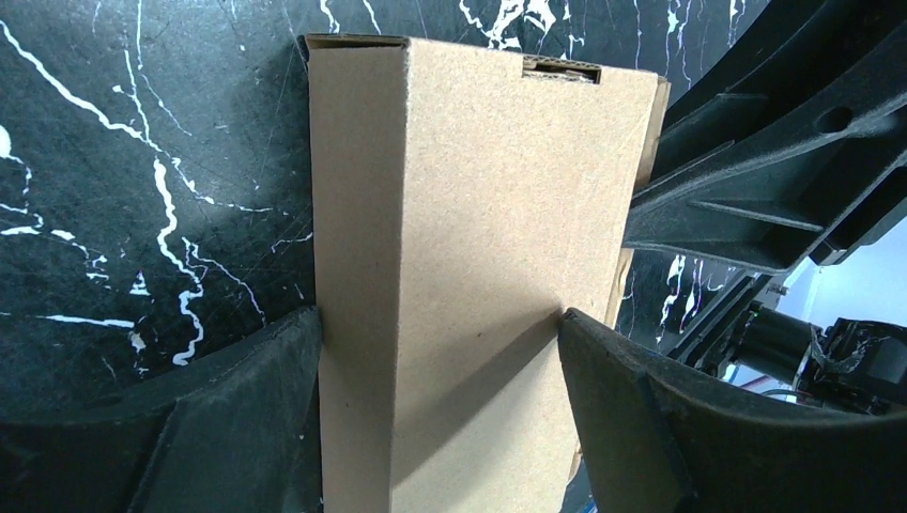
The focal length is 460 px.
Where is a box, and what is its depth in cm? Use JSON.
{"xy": [480, 143], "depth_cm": 10.5}
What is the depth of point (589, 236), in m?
0.143
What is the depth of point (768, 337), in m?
0.435
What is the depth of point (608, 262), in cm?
15.4
